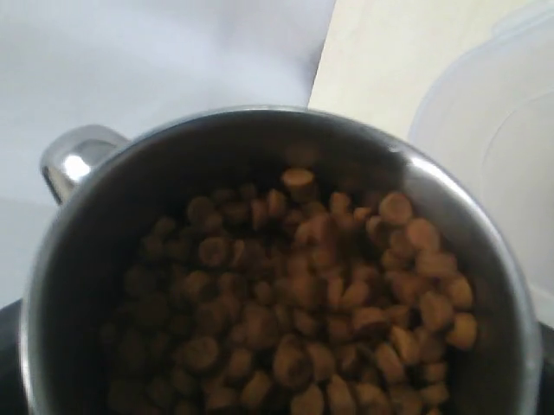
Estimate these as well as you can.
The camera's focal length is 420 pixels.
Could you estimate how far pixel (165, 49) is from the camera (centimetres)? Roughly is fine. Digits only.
36
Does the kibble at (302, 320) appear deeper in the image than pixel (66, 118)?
no
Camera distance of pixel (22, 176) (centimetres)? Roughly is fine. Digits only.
32
